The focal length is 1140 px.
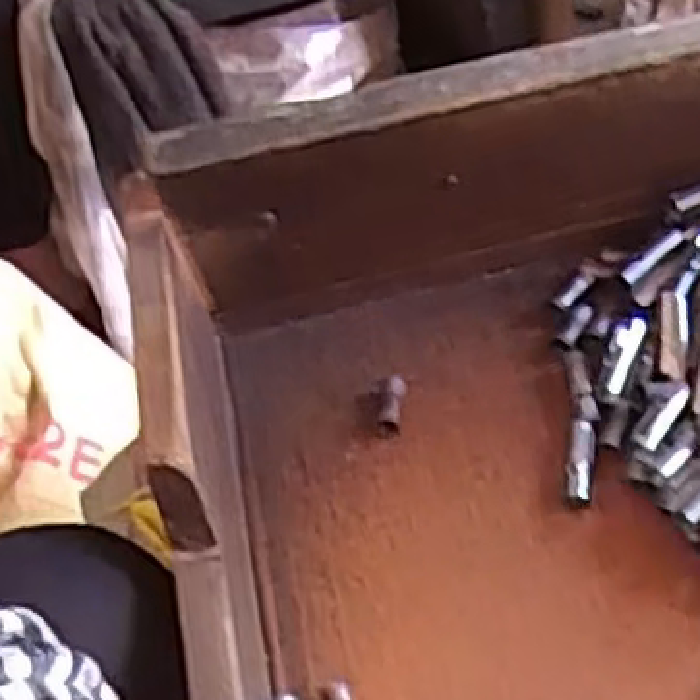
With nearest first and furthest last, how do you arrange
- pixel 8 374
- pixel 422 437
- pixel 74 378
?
pixel 422 437 → pixel 8 374 → pixel 74 378

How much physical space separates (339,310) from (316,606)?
0.480 ft

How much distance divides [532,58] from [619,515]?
0.613 feet

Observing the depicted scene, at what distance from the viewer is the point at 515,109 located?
45.8 cm

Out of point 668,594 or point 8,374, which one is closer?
point 668,594

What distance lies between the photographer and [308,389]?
0.52 metres

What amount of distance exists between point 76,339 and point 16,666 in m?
0.54

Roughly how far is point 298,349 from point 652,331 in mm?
161

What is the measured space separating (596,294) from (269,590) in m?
0.19

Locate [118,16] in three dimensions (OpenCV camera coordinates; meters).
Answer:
(-0.165, -0.244, 0.863)

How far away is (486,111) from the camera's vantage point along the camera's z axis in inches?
17.98

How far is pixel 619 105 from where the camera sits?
46.5 centimetres

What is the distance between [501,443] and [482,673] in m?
0.10

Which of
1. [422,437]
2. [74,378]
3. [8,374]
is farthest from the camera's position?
[74,378]

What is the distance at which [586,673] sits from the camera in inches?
15.87

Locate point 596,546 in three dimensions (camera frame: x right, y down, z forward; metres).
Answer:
(0.096, 0.077, 0.438)

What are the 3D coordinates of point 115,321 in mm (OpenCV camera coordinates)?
(-193, -24, 1002)

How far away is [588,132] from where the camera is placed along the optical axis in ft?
1.55

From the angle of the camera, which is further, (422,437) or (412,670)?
(422,437)

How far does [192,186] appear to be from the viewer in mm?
466

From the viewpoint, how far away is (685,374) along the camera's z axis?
0.46 m

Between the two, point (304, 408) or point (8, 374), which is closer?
point (304, 408)

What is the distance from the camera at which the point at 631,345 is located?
475 mm
